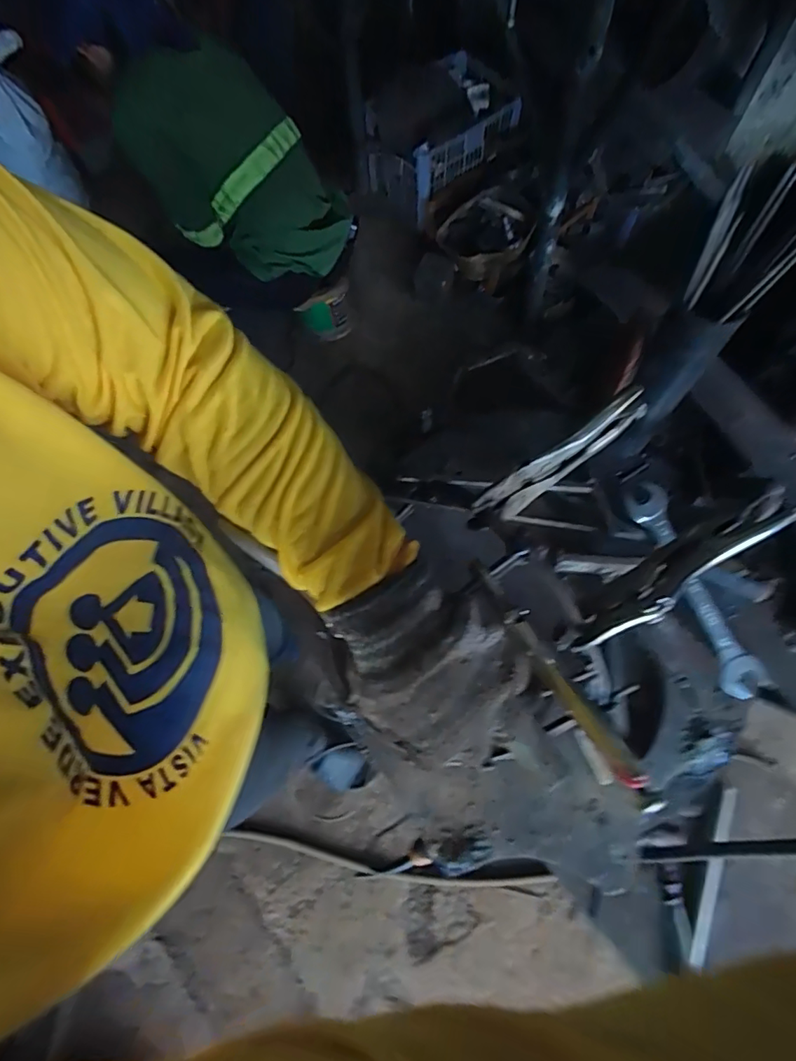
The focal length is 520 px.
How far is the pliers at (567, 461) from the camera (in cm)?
42.1
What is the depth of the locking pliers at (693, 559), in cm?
39.5
